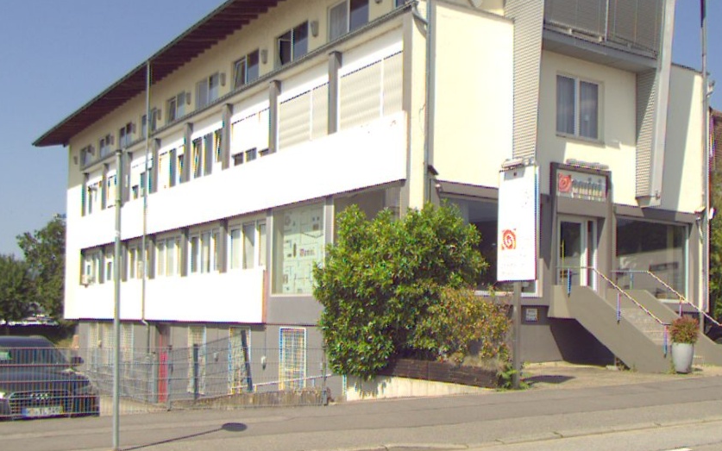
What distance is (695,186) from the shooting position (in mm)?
25979

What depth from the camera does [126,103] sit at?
138 ft

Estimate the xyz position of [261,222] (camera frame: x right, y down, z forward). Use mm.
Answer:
(-3012, -63, 25708)

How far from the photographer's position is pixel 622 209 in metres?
24.2

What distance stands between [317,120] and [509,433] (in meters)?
14.6

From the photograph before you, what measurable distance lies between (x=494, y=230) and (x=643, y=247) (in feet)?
40.6

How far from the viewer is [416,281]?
16990 mm

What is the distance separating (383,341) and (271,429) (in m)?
8.06

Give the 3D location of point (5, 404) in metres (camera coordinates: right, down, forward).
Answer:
(-4.59, 2.22, 10.70)

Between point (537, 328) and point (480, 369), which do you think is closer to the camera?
point (480, 369)

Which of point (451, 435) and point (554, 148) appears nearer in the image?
point (451, 435)

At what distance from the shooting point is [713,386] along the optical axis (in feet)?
50.4

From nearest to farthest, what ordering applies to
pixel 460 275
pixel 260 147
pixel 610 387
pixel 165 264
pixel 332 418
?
pixel 332 418 < pixel 610 387 < pixel 460 275 < pixel 260 147 < pixel 165 264

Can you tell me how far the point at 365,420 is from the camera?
10998 millimetres

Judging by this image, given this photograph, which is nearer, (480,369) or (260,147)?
(480,369)

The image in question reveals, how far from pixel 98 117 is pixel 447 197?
3016cm

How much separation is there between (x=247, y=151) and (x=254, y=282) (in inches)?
187

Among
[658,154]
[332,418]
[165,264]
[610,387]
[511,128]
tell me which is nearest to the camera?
[332,418]

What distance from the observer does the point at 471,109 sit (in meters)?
21.2

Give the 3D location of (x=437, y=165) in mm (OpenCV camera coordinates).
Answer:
(1812, -1341, 20400)

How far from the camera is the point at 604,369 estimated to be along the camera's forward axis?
18.0 m

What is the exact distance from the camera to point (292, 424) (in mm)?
10343

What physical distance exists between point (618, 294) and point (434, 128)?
6.98m
